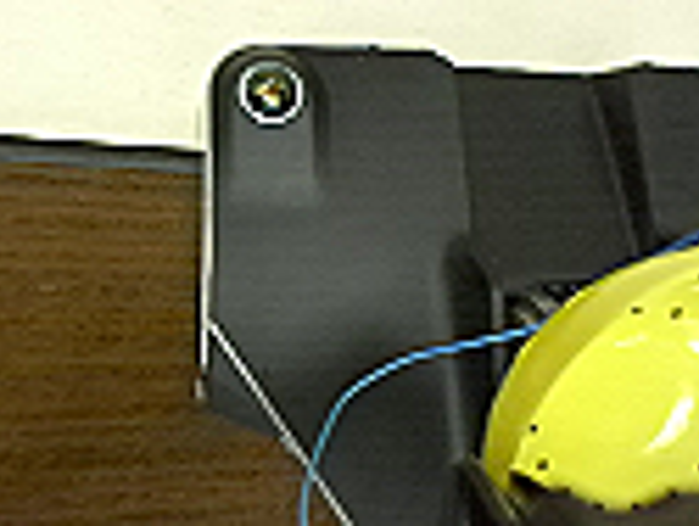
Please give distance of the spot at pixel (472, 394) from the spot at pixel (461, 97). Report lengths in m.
0.305
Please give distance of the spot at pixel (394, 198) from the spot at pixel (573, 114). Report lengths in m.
0.246
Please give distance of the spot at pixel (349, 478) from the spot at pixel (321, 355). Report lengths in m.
0.097
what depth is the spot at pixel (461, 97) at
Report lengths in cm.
52.3
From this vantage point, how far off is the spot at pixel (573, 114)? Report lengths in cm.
53.6
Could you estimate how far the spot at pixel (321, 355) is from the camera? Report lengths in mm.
411
